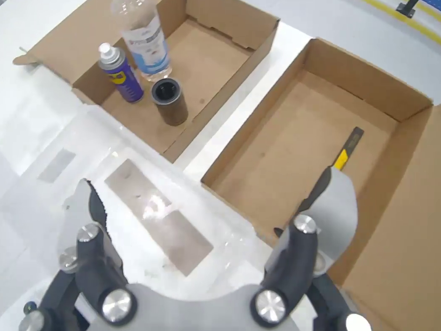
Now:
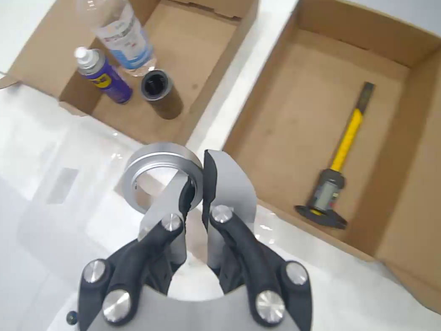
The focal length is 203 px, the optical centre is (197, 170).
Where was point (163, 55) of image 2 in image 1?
[179, 67]
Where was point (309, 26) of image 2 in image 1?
[314, 69]
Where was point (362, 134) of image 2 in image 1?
[345, 173]
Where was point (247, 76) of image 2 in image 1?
[251, 102]
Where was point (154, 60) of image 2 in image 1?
[169, 69]
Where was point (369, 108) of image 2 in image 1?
[355, 151]
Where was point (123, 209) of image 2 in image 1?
[110, 201]
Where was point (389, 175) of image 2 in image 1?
[364, 214]
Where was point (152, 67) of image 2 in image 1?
[166, 75]
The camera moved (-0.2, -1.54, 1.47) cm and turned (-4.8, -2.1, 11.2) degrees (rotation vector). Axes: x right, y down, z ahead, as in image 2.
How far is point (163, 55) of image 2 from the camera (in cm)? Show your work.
In image 1: (179, 67)
Lens distortion: small
Without the rotation = (179, 67) rotated by (4.8, 2.1, -11.2) degrees = (164, 50)
Disparity in y = 50 − 55 = -5 px, too small to triangulate
Estimated depth ≈ 37.7 cm
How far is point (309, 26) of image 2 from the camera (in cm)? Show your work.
In image 1: (314, 69)
Lens distortion: too large to triangulate
Estimated depth ≈ 32.6 cm
